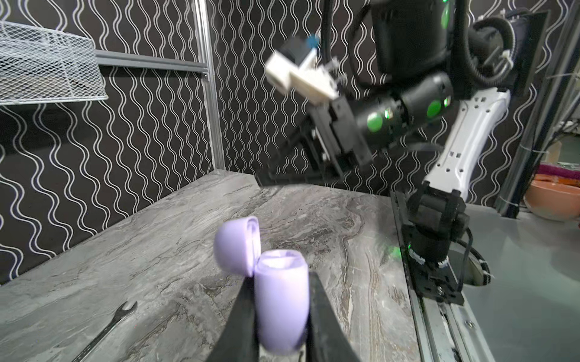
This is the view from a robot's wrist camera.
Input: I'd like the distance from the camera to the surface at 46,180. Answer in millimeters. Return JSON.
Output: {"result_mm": 450}
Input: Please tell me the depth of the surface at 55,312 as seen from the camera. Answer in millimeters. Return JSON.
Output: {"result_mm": 333}
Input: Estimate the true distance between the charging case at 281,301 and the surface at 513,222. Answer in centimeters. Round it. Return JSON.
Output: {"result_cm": 78}
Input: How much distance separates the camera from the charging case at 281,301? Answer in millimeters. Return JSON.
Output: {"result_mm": 67}
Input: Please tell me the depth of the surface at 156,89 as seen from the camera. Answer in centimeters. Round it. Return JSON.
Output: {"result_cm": 66}
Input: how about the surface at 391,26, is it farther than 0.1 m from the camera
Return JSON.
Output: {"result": true}
